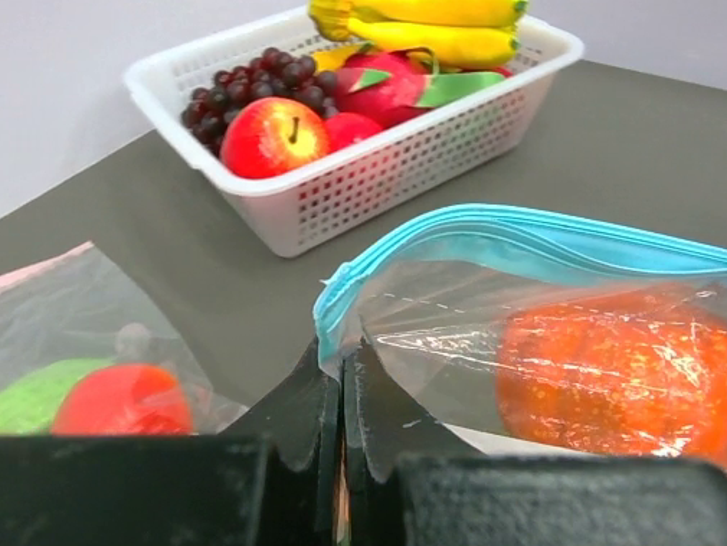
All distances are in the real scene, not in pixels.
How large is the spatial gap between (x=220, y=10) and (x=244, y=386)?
1.558ft

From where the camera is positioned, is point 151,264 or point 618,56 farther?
point 618,56

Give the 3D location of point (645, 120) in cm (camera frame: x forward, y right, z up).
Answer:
(59.3, 29.3, 15.9)

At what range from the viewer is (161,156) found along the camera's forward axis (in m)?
0.590

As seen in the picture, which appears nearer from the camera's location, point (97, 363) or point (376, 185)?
point (97, 363)

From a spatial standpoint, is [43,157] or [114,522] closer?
[114,522]

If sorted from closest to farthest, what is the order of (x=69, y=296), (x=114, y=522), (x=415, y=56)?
(x=114, y=522) → (x=69, y=296) → (x=415, y=56)

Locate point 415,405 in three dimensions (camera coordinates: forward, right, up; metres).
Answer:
(0.096, 0.009, -0.022)

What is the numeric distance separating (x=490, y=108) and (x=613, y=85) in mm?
268

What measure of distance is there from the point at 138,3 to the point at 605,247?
0.570 meters

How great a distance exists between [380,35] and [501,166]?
0.553 feet

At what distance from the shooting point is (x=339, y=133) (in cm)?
44.9

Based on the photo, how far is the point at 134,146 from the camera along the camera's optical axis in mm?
607

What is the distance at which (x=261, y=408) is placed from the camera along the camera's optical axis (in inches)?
3.65

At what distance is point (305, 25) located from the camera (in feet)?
1.907

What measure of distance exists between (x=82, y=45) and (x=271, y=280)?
31.2cm

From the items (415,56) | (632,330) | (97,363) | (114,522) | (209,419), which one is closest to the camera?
(114,522)

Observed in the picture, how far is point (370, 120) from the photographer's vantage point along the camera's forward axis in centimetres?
47.5

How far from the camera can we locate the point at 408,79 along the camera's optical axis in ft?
1.602

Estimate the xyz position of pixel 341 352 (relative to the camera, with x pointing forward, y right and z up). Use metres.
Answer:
(0.126, -0.005, -0.018)

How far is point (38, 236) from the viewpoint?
0.504m

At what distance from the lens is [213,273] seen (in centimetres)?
46.0

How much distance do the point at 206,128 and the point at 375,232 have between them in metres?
0.185
